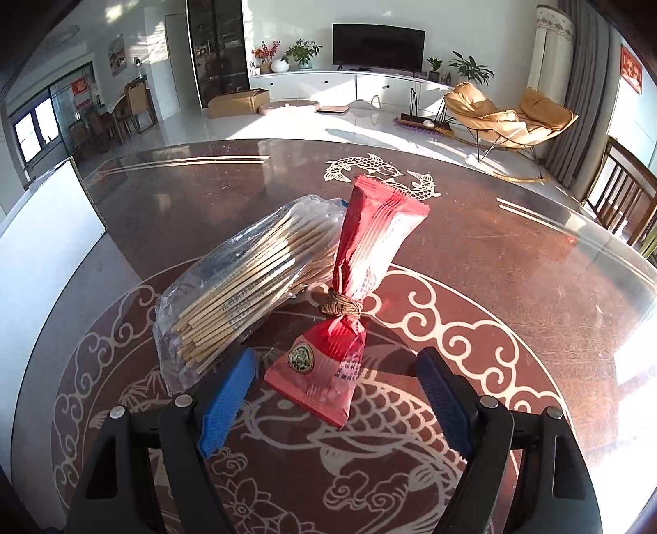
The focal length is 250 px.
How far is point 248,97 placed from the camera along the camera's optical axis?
185.6 cm

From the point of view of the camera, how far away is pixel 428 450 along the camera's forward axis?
0.313 ft

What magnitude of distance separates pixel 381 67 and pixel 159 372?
2.74m

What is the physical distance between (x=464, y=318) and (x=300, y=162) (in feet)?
0.74

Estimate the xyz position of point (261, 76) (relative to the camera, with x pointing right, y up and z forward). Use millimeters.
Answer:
(-760, 2192, 1945)

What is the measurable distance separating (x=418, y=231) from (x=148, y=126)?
4523mm

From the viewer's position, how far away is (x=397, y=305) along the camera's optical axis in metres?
0.15

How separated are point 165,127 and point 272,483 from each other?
12.691ft

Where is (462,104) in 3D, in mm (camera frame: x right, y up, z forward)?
(796, 1097, 1123)

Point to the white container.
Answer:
[53,229]

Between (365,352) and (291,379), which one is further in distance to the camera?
(365,352)

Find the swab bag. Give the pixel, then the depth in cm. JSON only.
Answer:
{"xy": [242, 283], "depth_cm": 12.9}

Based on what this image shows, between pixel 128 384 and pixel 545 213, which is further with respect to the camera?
pixel 545 213

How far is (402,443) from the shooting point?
9.9 centimetres

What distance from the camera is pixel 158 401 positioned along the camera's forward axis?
10.6cm

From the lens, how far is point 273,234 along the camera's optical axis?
0.475 ft

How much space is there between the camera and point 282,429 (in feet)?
0.34

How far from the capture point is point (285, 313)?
14.3cm

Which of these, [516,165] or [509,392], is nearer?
[509,392]
